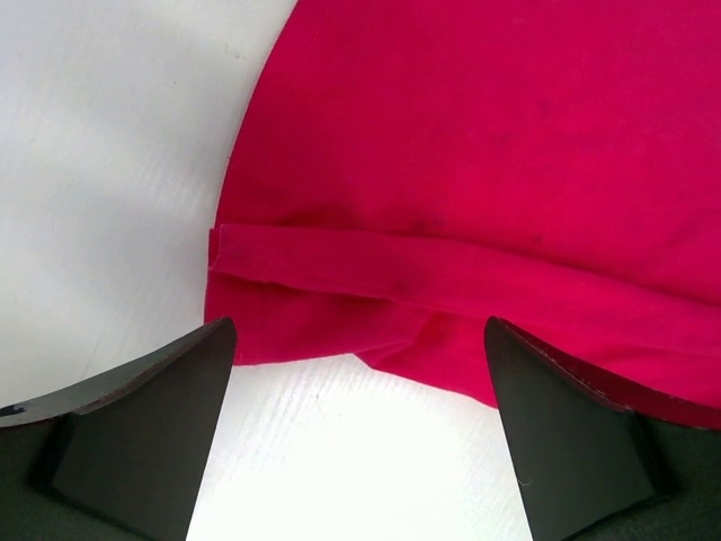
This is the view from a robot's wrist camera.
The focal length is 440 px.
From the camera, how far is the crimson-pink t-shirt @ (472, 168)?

209 mm.

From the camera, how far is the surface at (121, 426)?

81 mm.

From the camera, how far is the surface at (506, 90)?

206 mm.

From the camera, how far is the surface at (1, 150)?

183 mm.

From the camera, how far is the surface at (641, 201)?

222 mm.

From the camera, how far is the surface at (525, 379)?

113 mm.

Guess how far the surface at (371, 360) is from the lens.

212 mm.

